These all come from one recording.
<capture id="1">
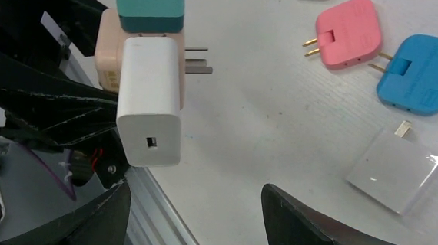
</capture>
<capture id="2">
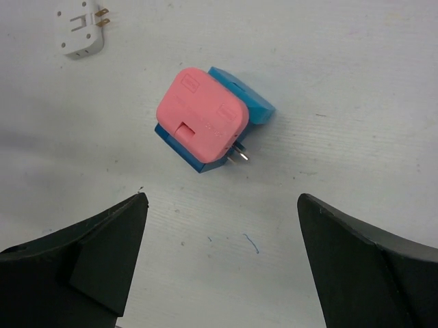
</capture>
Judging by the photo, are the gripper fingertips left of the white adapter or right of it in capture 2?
Right.
